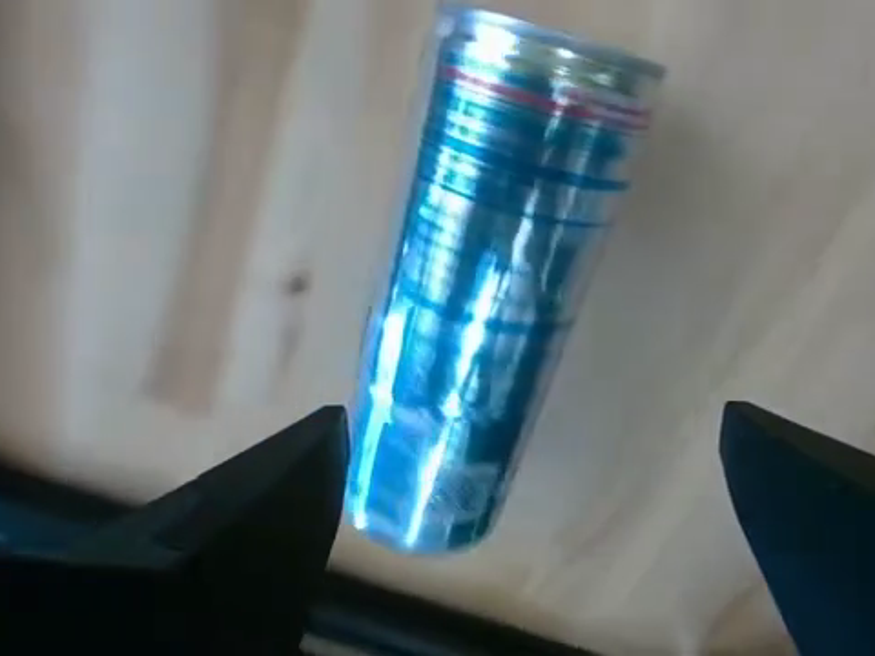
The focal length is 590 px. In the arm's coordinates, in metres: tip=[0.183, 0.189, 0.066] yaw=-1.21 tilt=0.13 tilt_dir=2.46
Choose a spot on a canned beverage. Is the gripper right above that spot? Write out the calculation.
Canned beverage: at (538, 97)
Spot straight below the gripper: (538, 366)
Gap right in the image ≈ -0.002 m
Gap up in the image ≈ 0.057 m
Image right, in the arm's axes = (cos(yaw), sin(yaw)) = (cos(-1.21), sin(-1.21)) = (0.353, -0.936)
Image up, in the arm's axes = (-sin(yaw), cos(yaw)) = (0.936, 0.353)
Move = gap right · image right + gap up · image up = -0.002 · (0.353, -0.936) + 0.057 · (0.936, 0.353) = (0.053, 0.022) m
Goal = tip + move = (0.183, 0.189) + (0.053, 0.022) = (0.236, 0.211) m
Length of the move = √(0.053² + 0.022²) = 0.057 m
Lined up (within 0.02 m)? 0.057 ≥ 0.02, so no
